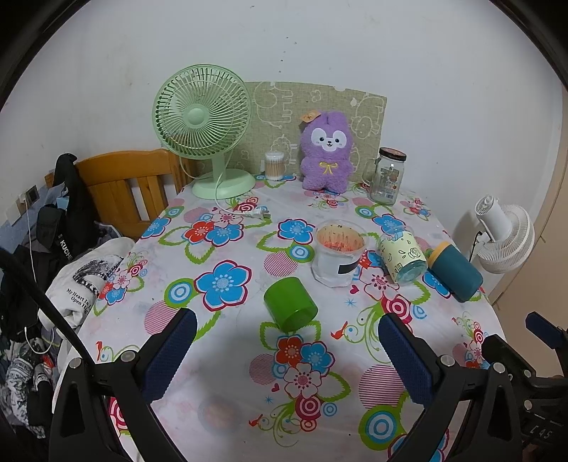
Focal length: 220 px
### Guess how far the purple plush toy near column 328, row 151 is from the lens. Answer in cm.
about 50.2 cm

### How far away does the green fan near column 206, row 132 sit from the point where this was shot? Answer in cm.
about 37.5 cm

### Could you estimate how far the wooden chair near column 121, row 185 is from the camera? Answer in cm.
about 63.2 cm

